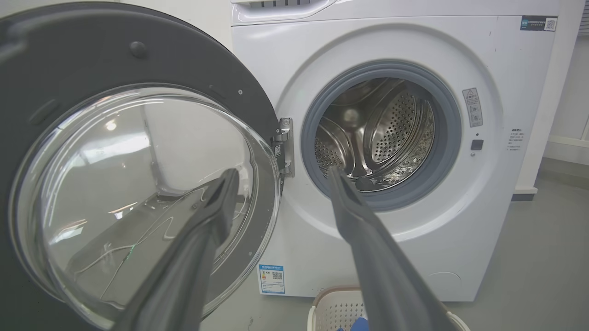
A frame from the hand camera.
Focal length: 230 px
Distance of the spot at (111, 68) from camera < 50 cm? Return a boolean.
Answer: true
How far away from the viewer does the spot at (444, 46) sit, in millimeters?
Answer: Roughly 412 mm from the viewpoint.
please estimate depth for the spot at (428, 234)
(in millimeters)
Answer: 534 mm.
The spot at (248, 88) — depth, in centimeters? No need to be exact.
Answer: Looks like 37 cm.
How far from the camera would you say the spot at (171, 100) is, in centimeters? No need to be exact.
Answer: It's 27 cm away.
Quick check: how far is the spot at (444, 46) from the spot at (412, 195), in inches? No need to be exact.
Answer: Somewhere around 13 in.
